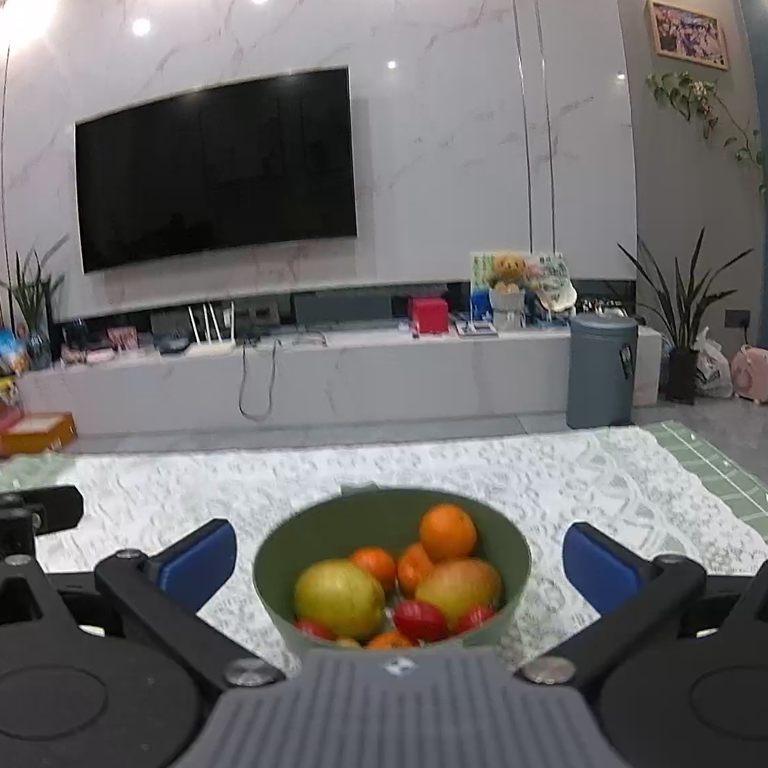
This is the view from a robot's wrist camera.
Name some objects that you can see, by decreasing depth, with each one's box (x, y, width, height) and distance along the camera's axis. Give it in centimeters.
- red box: [409, 297, 41, 37], 195.7 cm
- potted snake plant: [621, 227, 133, 176], 190.2 cm
- black flat-screen television: [76, 68, 280, 204], 178.3 cm
- gray trash can: [566, 313, 72, 115], 163.6 cm
- green bowl: [253, 488, 278, 167], 43.9 cm
- orange fruit: [349, 547, 48, 44], 41.0 cm
- orange fruit: [397, 543, 36, 55], 40.4 cm
- orange fruit: [419, 503, 58, 59], 38.9 cm
- orange fruit: [365, 631, 51, 19], 32.3 cm
- red fruit: [392, 600, 55, 42], 32.3 cm
- red fruit: [452, 605, 44, 30], 32.2 cm

